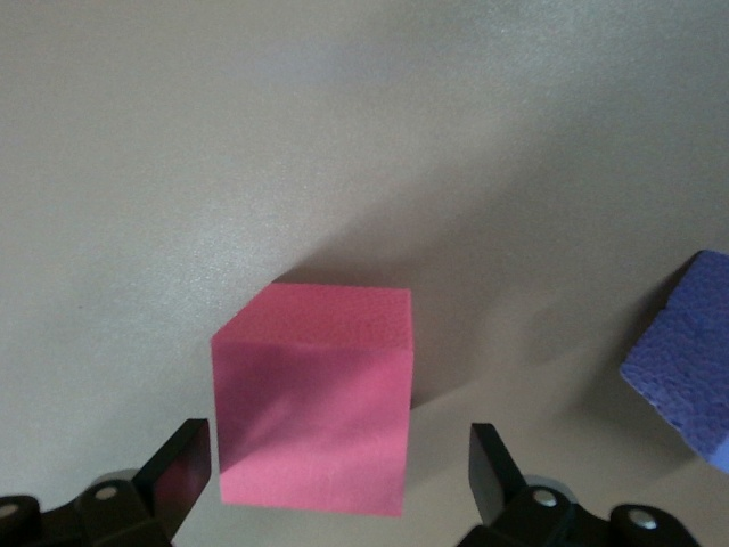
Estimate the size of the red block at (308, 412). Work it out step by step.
Actual span ≈ 8.0 cm
Endpoints: (304, 508), (315, 285)
Span in the image = √((315 − 304)² + (508 − 285)²) = 223 px
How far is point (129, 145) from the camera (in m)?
0.18
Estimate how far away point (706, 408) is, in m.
0.14
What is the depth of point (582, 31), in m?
0.15
